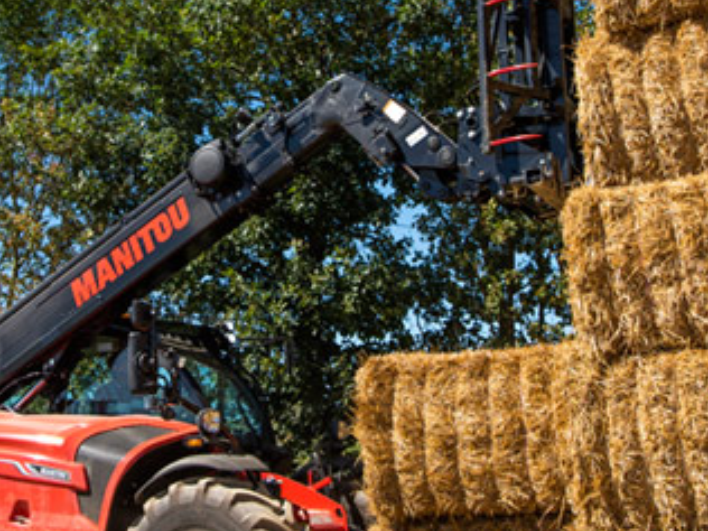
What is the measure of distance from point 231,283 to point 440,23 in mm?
4302

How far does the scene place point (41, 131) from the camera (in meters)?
14.9

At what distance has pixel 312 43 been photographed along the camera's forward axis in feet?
47.3

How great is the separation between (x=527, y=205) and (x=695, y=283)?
1800 millimetres

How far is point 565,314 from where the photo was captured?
13.7 metres

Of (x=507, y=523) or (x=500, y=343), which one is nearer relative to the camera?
(x=507, y=523)

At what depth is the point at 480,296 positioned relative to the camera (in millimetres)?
14111

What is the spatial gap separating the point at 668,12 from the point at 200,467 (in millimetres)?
3817

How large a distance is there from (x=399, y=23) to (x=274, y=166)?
678 centimetres

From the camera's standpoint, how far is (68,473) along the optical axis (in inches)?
281

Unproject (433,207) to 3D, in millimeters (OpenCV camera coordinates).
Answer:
(1026, -768, 14727)

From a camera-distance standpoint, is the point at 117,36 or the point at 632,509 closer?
the point at 632,509

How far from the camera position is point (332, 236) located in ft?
45.8

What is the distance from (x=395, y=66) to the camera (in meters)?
14.4

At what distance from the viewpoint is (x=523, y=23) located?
7.43m

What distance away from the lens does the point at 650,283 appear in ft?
18.8

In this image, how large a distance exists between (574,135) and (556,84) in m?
0.34

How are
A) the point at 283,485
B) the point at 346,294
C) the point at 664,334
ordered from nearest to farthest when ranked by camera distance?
the point at 664,334, the point at 283,485, the point at 346,294

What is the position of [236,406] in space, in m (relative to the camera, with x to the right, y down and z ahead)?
(-0.91, 1.08, 8.62)

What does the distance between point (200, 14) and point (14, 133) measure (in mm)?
3106

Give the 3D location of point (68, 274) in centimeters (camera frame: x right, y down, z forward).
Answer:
(-219, 7, 848)

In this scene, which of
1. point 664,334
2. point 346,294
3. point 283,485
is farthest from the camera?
point 346,294

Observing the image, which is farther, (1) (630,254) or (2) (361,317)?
(2) (361,317)
